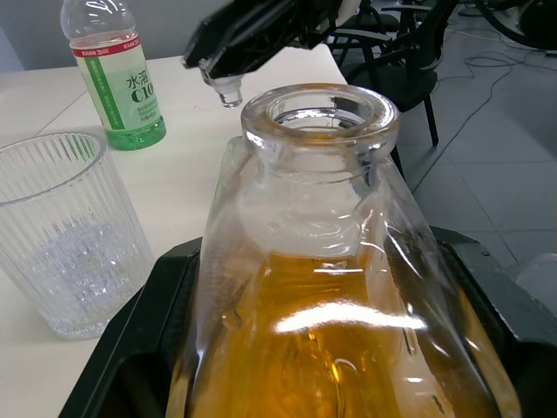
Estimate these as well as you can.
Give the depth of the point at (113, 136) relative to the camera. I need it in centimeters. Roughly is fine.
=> 35 cm from the camera.
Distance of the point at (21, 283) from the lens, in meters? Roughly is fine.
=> That's 0.16 m.
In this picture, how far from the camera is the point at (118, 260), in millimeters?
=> About 176 mm from the camera.
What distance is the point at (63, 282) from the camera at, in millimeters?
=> The camera is 160 mm from the point at (63, 282).
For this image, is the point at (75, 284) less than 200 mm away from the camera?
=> yes
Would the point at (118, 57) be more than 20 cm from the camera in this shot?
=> yes
